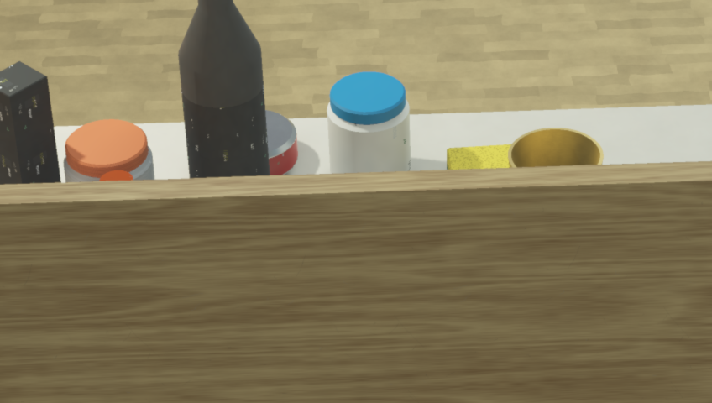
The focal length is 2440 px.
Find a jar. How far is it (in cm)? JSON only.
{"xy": [369, 124], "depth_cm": 230.2}
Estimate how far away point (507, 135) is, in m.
2.430
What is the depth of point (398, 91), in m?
2.321
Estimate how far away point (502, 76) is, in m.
3.903
